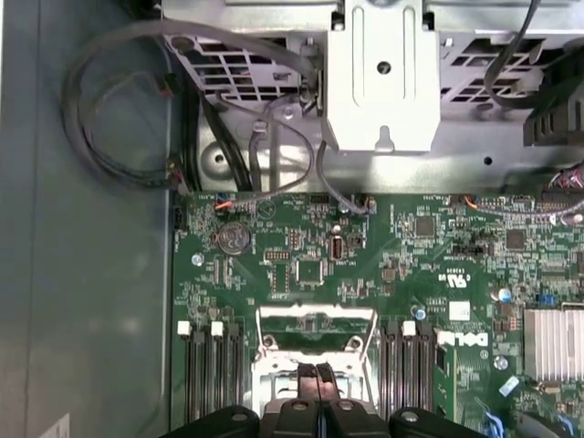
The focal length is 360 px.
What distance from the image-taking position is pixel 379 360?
0.23 m

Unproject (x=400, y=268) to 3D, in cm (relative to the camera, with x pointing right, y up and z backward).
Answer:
(6.9, -2.9, -23.1)

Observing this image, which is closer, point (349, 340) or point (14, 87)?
point (14, 87)

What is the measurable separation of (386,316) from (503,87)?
15.6 cm

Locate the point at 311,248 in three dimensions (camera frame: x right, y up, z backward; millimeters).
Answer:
(12, -16, -233)

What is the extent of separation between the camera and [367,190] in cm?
24.6

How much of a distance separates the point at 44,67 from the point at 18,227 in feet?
0.18

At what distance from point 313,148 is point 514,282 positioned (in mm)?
157

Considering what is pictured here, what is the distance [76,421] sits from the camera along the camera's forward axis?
137 mm

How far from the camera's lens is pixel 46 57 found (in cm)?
12.3

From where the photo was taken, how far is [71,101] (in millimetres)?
128

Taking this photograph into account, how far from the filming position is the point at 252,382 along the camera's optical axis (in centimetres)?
22.9

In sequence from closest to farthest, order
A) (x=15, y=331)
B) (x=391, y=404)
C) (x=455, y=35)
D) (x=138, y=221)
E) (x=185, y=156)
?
1. (x=15, y=331)
2. (x=455, y=35)
3. (x=138, y=221)
4. (x=391, y=404)
5. (x=185, y=156)

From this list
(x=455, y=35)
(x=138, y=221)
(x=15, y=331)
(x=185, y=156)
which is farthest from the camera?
(x=185, y=156)

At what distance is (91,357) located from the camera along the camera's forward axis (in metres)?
0.15

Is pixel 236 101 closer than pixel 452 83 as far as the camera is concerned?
No

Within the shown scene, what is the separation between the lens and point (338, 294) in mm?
231

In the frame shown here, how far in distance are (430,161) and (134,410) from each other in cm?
23.3

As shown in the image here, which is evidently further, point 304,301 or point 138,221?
point 304,301

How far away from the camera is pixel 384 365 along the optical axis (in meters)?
0.23

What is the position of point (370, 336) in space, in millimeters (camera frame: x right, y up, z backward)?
(50, -72, -229)

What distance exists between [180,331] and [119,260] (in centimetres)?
6.7

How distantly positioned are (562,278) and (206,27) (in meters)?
0.25
